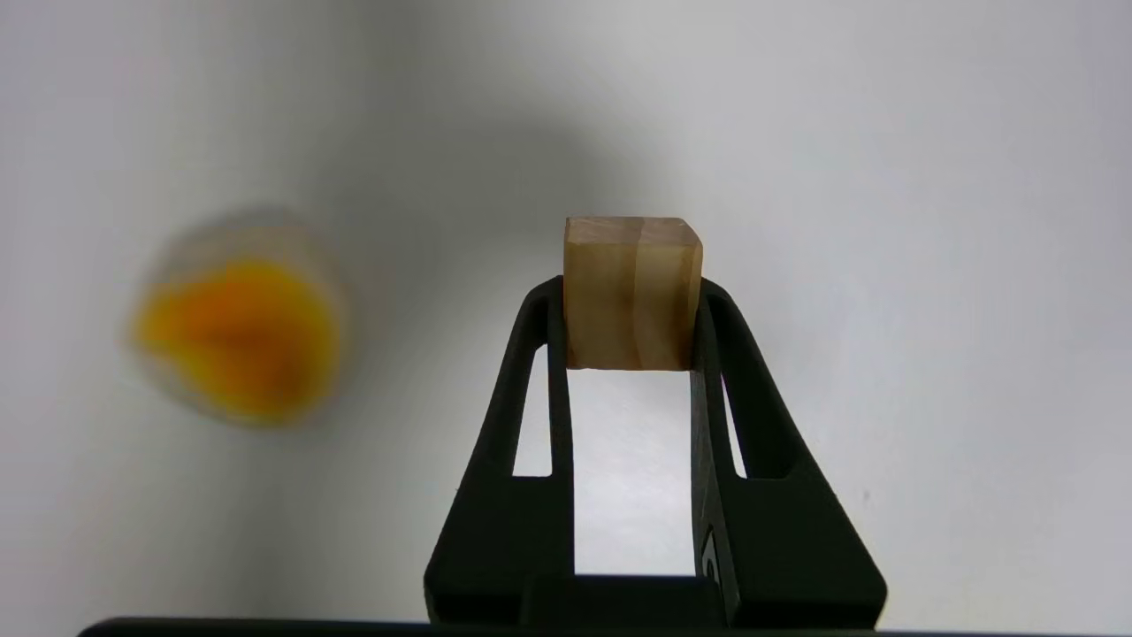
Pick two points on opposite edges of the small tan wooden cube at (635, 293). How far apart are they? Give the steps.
Real size ≈ 2.9 cm
Opposite edges: (563, 292), (698, 295)
Apparent size = √((698 - 563)² + (295 - 292)²) = 135 px
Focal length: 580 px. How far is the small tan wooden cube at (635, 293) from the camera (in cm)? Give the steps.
Depth = focal length · real size / apparent size = 580 · 2.9 / 135 = 12.5 cm
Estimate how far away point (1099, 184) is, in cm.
22.5
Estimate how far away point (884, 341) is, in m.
0.23
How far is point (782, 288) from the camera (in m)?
0.22
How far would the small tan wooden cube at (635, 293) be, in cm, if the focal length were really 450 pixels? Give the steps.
Depth = focal length · real size / apparent size = 450 · 2.9 / 135 = 9.7 cm
